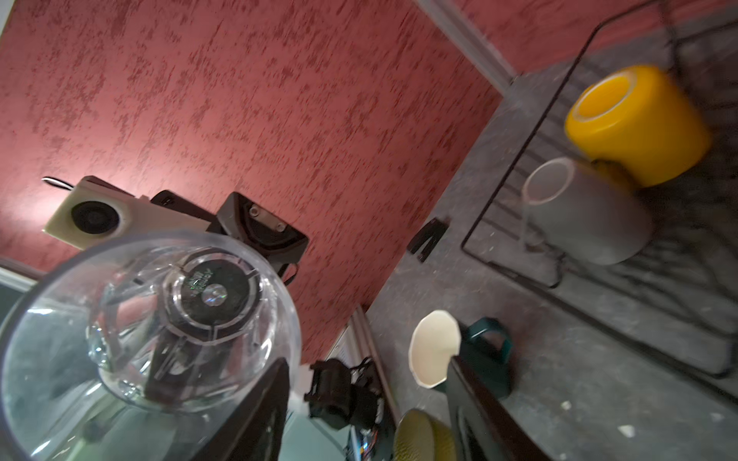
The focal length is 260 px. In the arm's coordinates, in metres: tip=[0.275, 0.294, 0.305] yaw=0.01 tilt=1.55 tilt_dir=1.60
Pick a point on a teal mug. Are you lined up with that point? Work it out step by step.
Teal mug: at (444, 338)
Going straight down, the gripper lands: below the image
Offset right in the image ≈ -0.098 m
Offset up in the image ≈ 0.179 m
Image right, in the arm's axes = (cos(yaw), sin(yaw)) = (cos(0.01), sin(0.01)) = (1.000, 0.010)
Image up, in the arm's axes = (-sin(yaw), cos(yaw)) = (-0.010, 1.000)
Move = offset right × image right + offset up × image up = -0.098 × (1.000, 0.010) + 0.179 × (-0.010, 1.000) = (-0.100, 0.178) m
Goal = tip + move = (0.275, 0.294) + (-0.100, 0.178) = (0.175, 0.472) m
Distance to move = √((-0.100)² + 0.178²) = 0.204 m
Lined up (within 0.02 m)? 0.204 ≥ 0.02, so no
